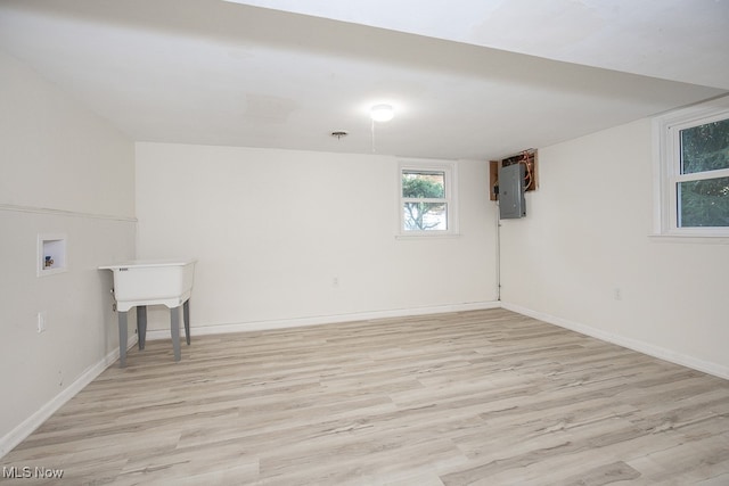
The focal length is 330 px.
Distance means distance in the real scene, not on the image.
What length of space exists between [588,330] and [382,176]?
2.97 m

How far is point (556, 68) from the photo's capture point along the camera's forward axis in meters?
2.12

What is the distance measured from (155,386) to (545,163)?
463cm

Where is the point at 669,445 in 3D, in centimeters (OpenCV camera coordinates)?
(159, 106, 173)

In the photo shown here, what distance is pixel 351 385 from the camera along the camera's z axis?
2484 mm

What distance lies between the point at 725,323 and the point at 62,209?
16.1 feet

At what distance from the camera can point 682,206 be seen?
288 cm

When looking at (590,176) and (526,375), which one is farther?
(590,176)

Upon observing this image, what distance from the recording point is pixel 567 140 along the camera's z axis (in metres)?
3.79

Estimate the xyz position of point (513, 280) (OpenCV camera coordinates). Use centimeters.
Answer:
(210, 53, 468)

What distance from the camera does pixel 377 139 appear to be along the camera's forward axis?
144 inches

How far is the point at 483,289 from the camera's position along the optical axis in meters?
4.88

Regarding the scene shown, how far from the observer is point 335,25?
165cm

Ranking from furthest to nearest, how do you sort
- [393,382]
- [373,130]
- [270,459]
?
[373,130]
[393,382]
[270,459]

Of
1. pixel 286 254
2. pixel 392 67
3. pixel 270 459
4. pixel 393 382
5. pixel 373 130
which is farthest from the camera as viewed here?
pixel 286 254

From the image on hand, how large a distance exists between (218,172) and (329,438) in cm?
311

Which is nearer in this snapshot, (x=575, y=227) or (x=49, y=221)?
(x=49, y=221)

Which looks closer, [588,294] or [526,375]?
[526,375]

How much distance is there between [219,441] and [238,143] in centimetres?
297

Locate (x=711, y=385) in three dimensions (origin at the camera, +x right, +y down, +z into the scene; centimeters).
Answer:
(250, 102, 239)

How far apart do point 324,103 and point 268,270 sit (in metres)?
2.16

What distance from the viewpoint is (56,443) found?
1.80 meters

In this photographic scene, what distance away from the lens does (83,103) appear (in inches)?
98.6
